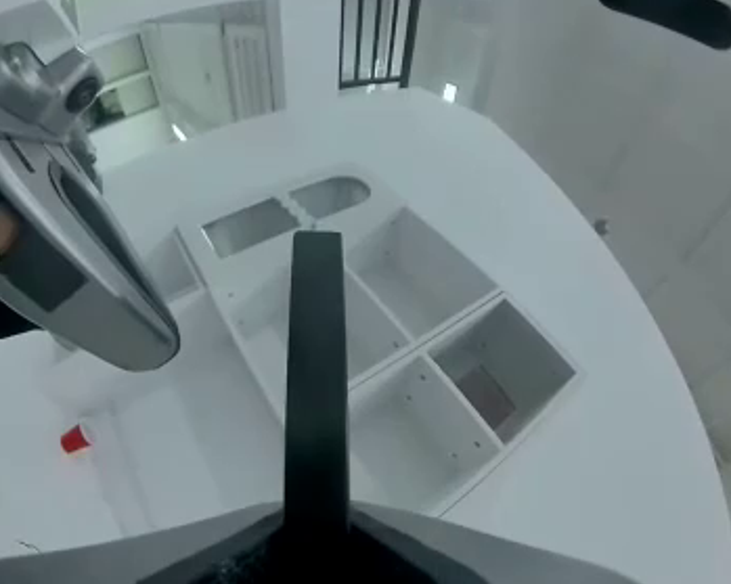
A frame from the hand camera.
Query: does the spot at column 560, row 388 exceed 600 mm in distance from the camera
True or false?
Result: True.
Query: does the spot at column 331, row 348 exceed 50 mm in distance from the camera
True or false?
Result: True.
Query: does the spot at column 139, row 526 exceed 1200 mm in distance from the camera
True or false?
Result: False.
Query: does the spot at column 357, row 415 exceed 510 mm in distance from the camera
True or false?
Result: True.
Query: does the spot at column 191, row 446 exceed 400 mm in distance from the camera
True or false?
Result: True.
